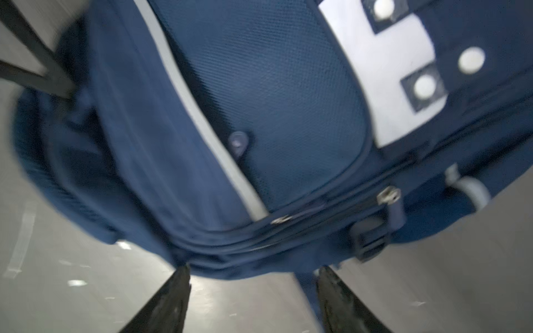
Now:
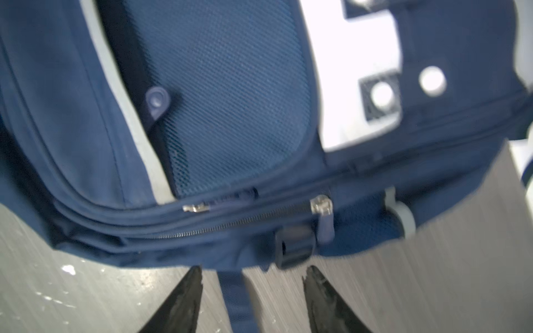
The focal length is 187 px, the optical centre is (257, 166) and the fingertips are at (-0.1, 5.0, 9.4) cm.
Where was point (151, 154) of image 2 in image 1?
[243, 183]
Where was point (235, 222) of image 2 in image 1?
[312, 225]
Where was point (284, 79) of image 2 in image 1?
[334, 97]
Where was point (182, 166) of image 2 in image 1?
[265, 187]
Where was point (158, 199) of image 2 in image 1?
[253, 217]
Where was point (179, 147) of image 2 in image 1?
[261, 173]
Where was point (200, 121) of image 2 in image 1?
[273, 148]
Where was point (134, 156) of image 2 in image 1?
[230, 188]
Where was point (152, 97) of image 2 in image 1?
[233, 140]
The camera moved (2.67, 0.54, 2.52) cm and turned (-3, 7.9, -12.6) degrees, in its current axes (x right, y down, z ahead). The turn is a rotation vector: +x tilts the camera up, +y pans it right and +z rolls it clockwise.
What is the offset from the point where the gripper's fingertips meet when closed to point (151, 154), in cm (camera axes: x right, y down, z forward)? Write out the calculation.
In image 1: (243, 183)
Lens distortion: small
With the camera's turn undone = (243, 183) rotated by (3, -7.9, 12.6) degrees = (215, 167)
Parallax in x = 215 - 151 = 64 px
Pixels from centre = 215 - 257 = -42 px
Depth = (focal length × move right - pixels from centre × move ahead) / parallax = (187 × 2.67 - (-42) × 2.52) / 64 = (499.29 - (-105.84)) / 64 = 605.13 / 64 = 9.5 cm
Right of the camera = (x - centre x) × depth / focal length = (151 - 257) × 9.5 / 187 = -5.4 cm
Down from the camera = (y - centre y) × depth / focal length = (154 - 166) × 9.5 / 187 = -0.6 cm
Offset = (right, down, depth) - fingertips = (-5.4, -0.6, 9.5) - (-0.1, 5.0, 9.4) = (-5.3, -5.6, 0.1) cm
Between the fingers? no
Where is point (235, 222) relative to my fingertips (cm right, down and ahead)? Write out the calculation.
In image 1: (312, 225)
Lens distortion: small
With the camera's turn undone = (312, 225) rotated by (3, -7.9, 12.6) degrees = (272, 220)
Parallax in x = 272 - 235 = 37 px
Pixels from centre = 272 - 257 = 15 px
Depth = (focal length × move right - pixels from centre × move ahead) / parallax = (187 × 2.67 - 15 × 2.52) / 37 = (499.29 - 37.8) / 37 = 461.49 / 37 = 12.5 cm
Right of the camera ≈ -1.5 cm
Down from the camera ≈ 3.5 cm
Offset = (right, down, depth) - fingertips = (-1.5, 3.5, 12.5) - (-0.1, 5.0, 9.4) = (-1.4, -1.5, 3.1) cm
Between the fingers? no
